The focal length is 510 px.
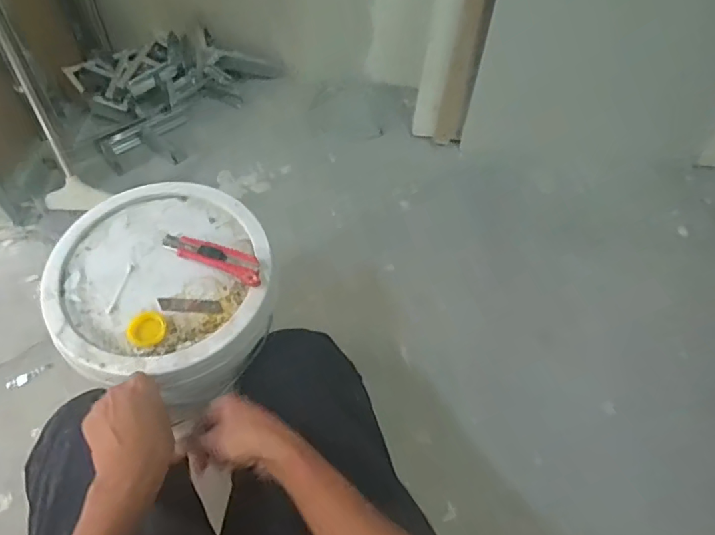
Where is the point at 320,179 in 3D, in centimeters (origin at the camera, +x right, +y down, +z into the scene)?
(-9.0, -21.1, 120.6)

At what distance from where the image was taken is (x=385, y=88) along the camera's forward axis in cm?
135.6

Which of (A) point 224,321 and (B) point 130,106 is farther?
(B) point 130,106

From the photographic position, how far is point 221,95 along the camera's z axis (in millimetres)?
1342

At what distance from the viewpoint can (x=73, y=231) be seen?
2.139ft

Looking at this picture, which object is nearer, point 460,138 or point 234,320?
point 234,320

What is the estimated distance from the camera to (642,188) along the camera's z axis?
1.13 m

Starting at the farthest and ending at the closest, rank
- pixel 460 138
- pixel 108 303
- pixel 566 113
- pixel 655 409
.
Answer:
pixel 460 138 > pixel 566 113 > pixel 655 409 > pixel 108 303

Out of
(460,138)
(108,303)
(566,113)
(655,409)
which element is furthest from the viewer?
(460,138)

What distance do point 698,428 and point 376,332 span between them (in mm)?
585

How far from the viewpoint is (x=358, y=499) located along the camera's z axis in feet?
1.55

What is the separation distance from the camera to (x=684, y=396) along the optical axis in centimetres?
100.9

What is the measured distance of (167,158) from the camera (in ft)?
3.85

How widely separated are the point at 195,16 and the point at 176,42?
0.385 ft

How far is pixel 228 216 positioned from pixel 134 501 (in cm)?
37.7

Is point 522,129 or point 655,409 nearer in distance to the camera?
point 655,409

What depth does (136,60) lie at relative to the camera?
4.014 feet

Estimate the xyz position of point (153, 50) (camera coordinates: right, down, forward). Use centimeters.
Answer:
(-54.3, -57.8, 128.4)

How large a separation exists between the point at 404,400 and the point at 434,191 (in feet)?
1.69

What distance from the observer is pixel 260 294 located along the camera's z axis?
630 millimetres

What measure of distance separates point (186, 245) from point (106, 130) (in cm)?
77.4

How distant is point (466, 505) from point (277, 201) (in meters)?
0.71

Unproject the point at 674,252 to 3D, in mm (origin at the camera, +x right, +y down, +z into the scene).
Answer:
(663, -35, 1158)
